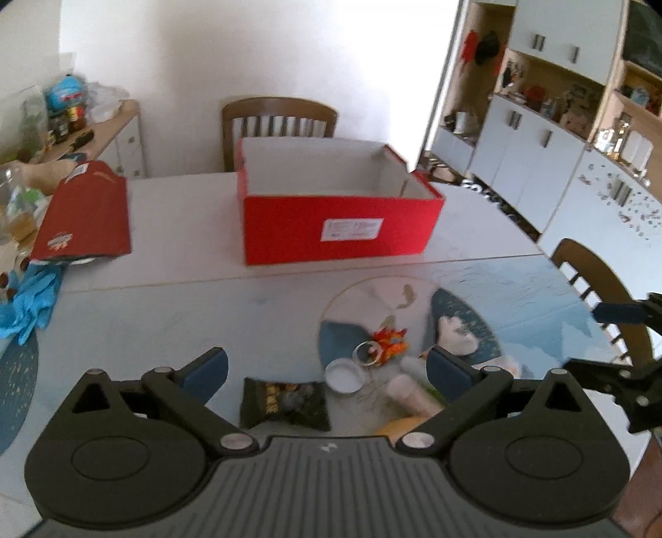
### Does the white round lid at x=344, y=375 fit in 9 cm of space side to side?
yes

